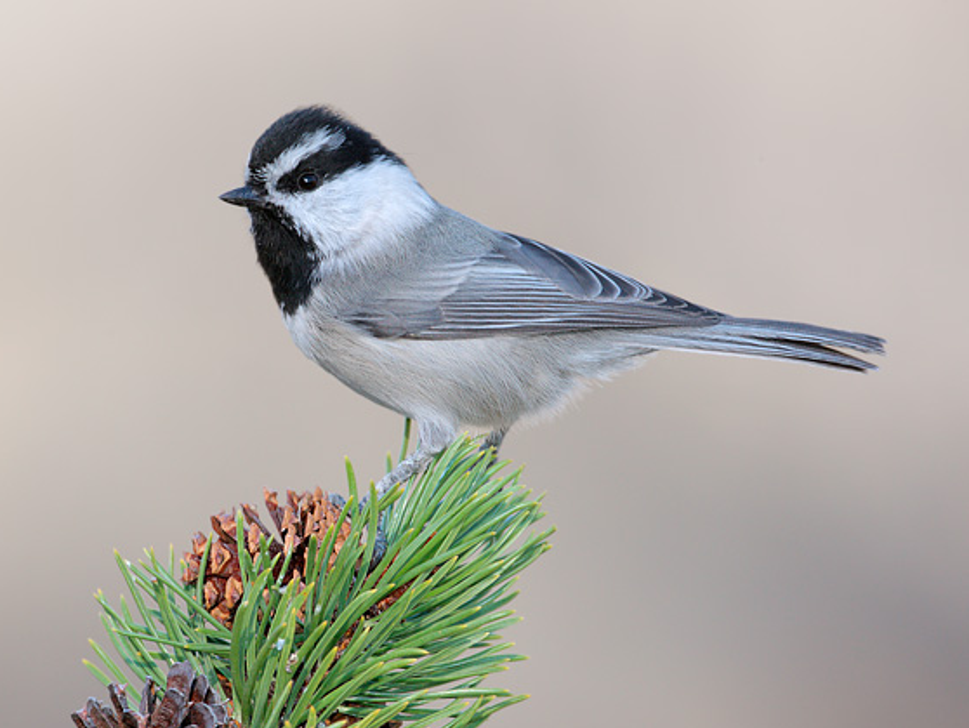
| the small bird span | 120 mm |
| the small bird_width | 51 mm |
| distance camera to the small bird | 252 mm |
